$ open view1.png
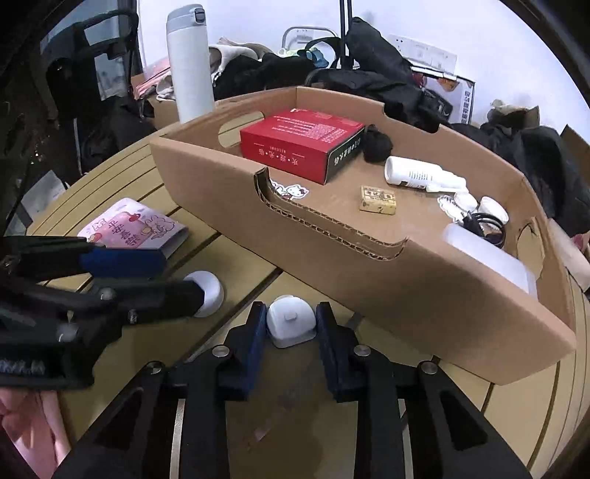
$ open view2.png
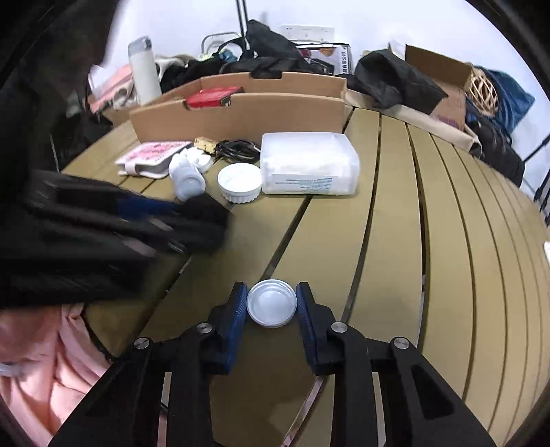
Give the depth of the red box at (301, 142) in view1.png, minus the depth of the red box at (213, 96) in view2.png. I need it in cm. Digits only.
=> -13.0
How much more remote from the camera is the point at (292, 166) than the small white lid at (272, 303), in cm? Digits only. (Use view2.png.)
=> 4.6
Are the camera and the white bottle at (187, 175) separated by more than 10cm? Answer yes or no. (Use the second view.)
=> yes
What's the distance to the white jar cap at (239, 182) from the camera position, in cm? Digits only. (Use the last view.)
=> 17.8
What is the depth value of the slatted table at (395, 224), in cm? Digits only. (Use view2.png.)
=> 16.5
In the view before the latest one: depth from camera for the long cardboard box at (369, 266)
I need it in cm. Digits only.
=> 9.1
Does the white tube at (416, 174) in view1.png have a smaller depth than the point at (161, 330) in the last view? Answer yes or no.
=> no
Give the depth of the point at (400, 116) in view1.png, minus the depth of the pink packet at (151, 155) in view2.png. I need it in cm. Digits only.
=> 9.9
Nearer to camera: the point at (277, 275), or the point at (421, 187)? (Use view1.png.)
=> point at (277, 275)
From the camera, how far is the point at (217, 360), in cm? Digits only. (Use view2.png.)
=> 6.4
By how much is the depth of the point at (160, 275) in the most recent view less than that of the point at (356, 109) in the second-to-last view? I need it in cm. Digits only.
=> 7.0
